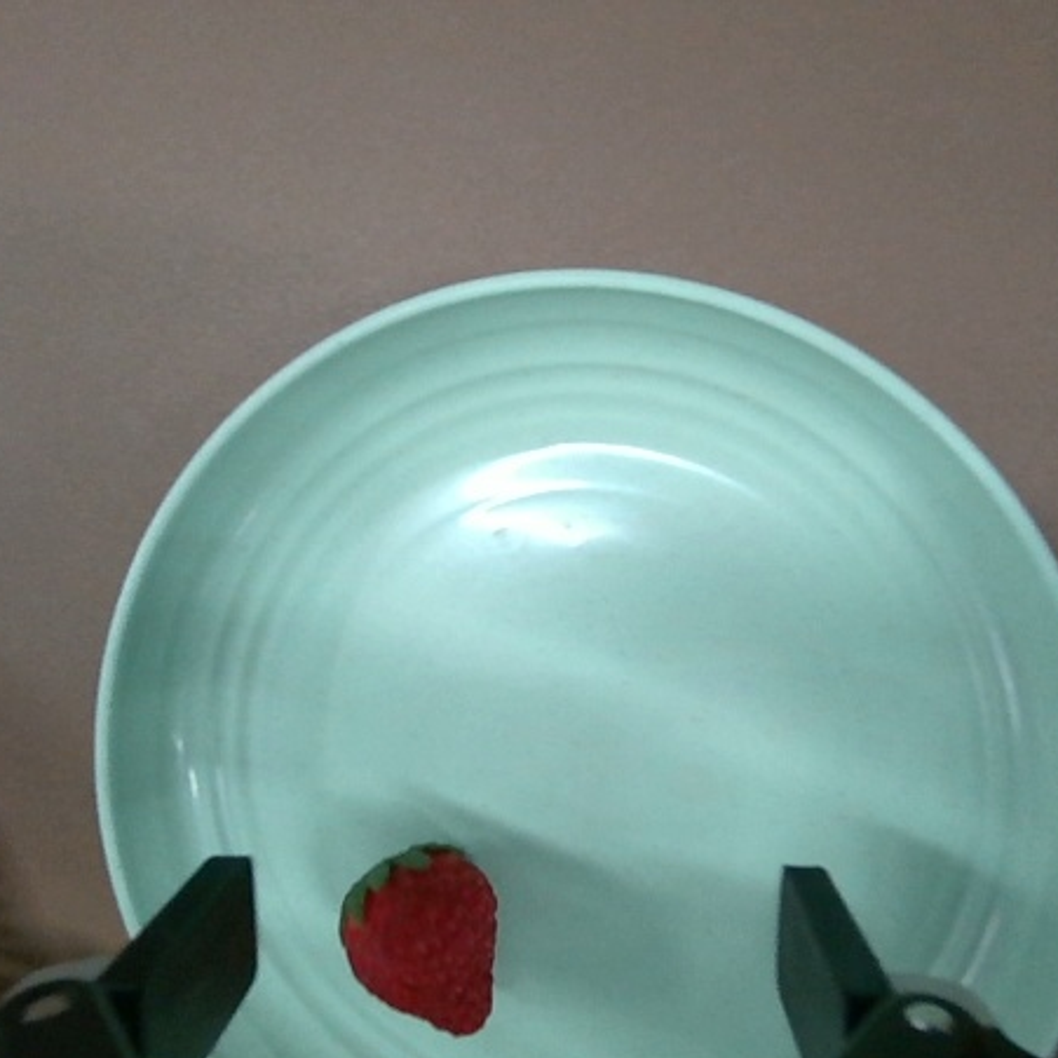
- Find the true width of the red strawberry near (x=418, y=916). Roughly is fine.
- 3 cm
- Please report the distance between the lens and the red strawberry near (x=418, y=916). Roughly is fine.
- 18 cm
